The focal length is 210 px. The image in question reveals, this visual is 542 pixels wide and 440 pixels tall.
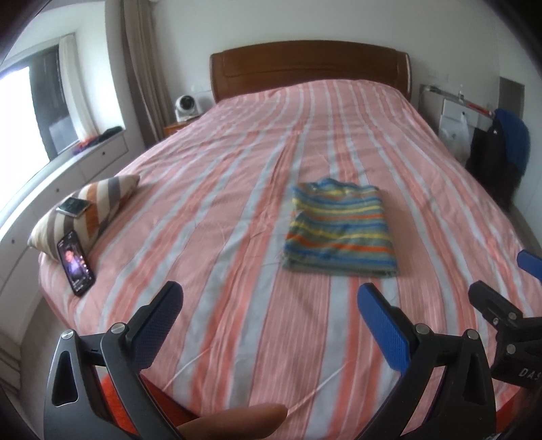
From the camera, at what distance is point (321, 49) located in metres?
1.192

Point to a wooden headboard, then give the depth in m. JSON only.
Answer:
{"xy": [308, 72], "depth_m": 1.332}

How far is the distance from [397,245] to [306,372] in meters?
0.254

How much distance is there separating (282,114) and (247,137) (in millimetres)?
422

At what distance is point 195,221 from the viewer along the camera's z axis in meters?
0.412

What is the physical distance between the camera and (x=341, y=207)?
0.403 metres

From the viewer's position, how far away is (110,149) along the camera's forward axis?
143.0cm

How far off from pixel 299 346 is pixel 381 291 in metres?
0.140

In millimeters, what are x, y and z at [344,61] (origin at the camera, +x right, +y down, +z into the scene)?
(600, -1278, 1212)

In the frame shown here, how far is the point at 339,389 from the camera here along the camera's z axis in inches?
6.74

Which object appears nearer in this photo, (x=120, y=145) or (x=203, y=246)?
(x=203, y=246)

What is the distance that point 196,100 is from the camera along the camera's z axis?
1788mm

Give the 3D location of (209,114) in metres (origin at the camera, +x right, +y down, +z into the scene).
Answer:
(-0.427, -0.768, 1.299)

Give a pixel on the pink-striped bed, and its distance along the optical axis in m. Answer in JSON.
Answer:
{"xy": [236, 189], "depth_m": 0.488}

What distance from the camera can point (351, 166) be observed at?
0.541 meters

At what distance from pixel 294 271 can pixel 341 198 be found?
21.2 cm

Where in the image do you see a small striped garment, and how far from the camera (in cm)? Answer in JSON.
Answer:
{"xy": [338, 226], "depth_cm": 35.7}

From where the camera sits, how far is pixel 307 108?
3.801ft

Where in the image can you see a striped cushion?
[88,210]

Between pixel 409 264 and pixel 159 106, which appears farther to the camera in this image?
pixel 159 106

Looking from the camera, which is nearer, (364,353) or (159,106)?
(364,353)
